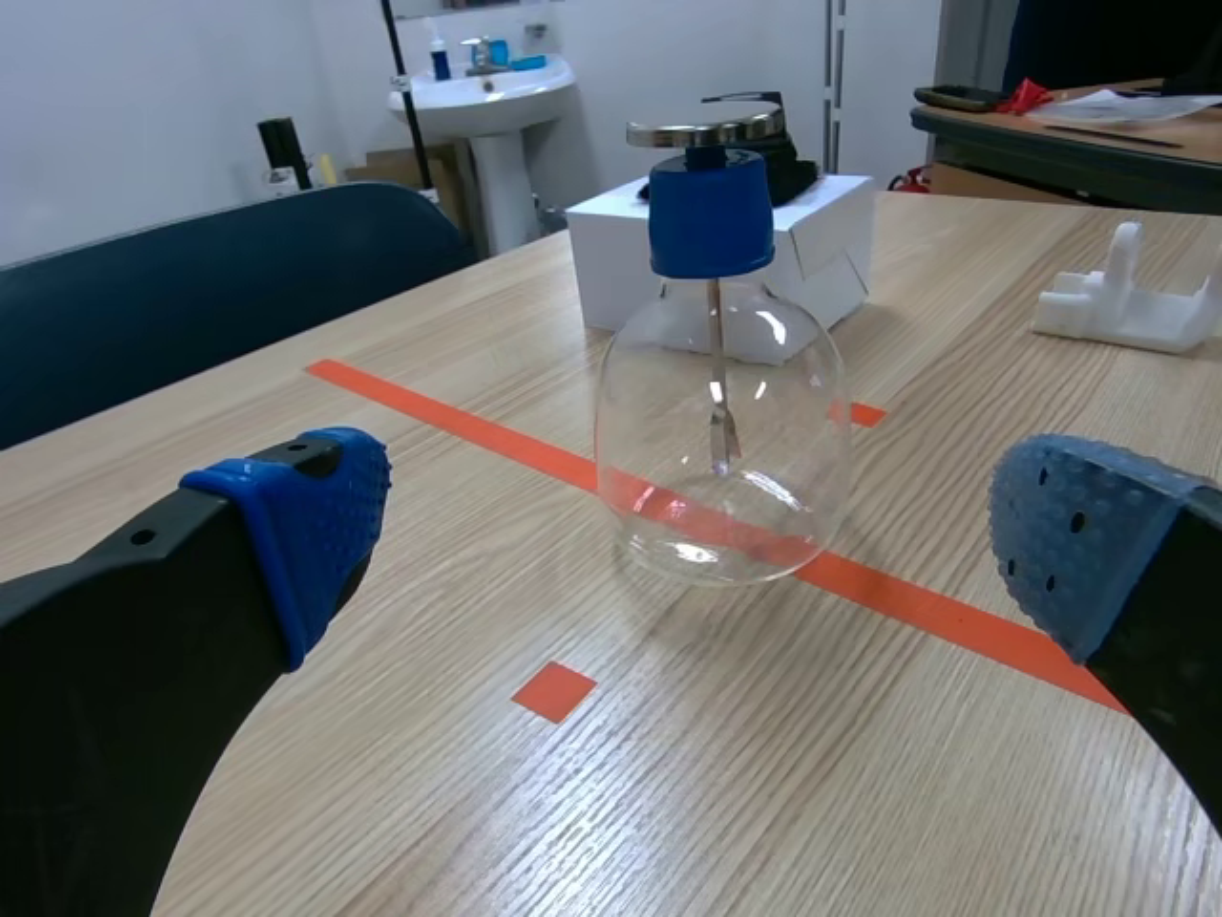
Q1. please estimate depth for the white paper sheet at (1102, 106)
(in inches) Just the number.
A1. 36.3

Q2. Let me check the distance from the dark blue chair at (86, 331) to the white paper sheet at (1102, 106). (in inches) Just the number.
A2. 43.6

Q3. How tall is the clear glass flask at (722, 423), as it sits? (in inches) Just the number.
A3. 5.7

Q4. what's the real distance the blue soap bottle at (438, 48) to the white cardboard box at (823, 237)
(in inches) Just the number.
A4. 88.5

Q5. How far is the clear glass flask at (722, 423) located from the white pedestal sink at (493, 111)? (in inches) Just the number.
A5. 85.3

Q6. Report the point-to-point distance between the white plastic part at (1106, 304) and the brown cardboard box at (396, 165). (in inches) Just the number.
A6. 92.7

